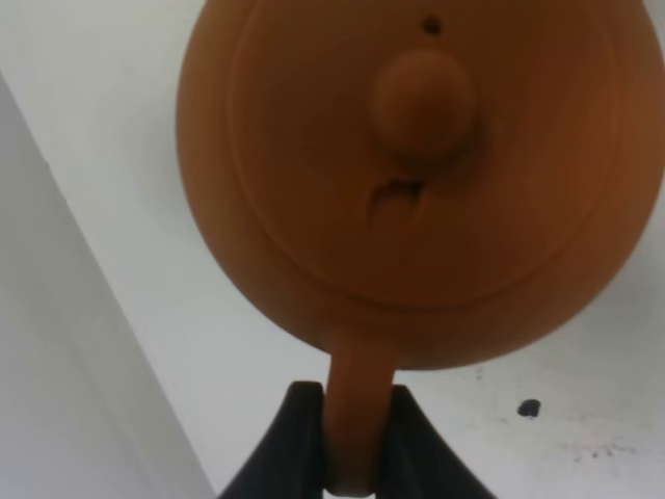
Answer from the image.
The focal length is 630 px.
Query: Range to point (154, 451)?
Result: about 41.5 cm
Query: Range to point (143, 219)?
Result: about 33.7 cm
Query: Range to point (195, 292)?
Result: about 33.5 cm
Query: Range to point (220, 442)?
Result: about 38.9 cm
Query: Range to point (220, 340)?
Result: about 33.8 cm
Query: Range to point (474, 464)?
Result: about 25.5 cm
